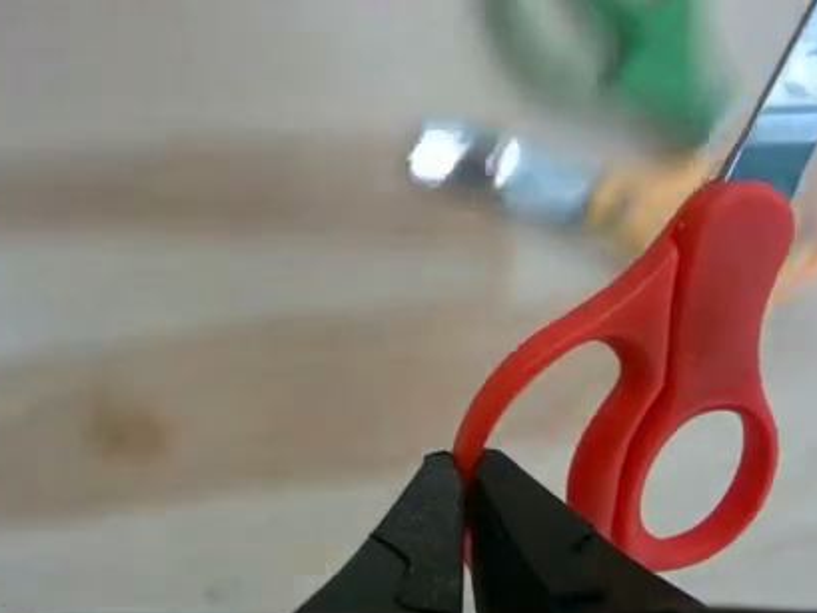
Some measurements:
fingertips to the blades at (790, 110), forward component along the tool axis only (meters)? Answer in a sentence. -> The approach-axis offset between the TCP and the blades at (790, 110) is 0.099 meters.
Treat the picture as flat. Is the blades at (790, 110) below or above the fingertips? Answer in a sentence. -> In the picture, the blades at (790, 110) is above the fingertips.
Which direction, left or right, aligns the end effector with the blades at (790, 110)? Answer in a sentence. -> Relative to the end effector, the blades at (790, 110) falls on the right.
